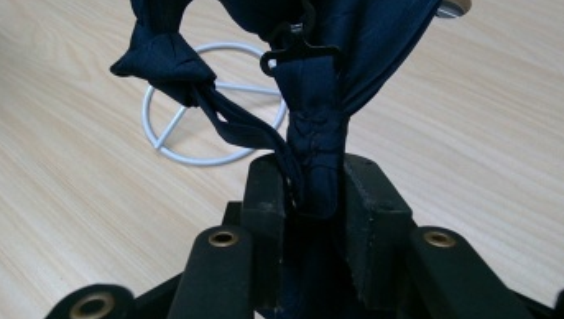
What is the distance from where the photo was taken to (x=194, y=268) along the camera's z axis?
6.1cm

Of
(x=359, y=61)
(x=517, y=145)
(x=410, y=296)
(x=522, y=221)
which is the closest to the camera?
(x=410, y=296)

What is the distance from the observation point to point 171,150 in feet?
1.015

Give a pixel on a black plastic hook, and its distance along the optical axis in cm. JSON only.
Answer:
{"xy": [298, 41], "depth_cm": 8.7}

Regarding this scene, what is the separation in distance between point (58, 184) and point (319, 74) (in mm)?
302

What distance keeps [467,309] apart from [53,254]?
31.2cm

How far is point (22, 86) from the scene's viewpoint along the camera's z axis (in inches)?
14.25

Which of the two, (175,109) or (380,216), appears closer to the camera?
(380,216)

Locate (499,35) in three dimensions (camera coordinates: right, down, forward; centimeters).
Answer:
(20.1, -11.5, 33.2)

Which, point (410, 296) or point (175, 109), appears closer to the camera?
point (410, 296)

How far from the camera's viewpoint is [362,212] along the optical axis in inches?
2.94

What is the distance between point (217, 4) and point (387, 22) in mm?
346

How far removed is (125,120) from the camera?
0.330 metres

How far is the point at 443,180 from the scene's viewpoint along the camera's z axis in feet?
0.900

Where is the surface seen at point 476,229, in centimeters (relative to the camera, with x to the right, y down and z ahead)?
(13.9, 5.0, 25.6)

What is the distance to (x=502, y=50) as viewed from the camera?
1.064 feet

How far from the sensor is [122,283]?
0.262 m

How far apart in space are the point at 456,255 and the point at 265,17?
69mm
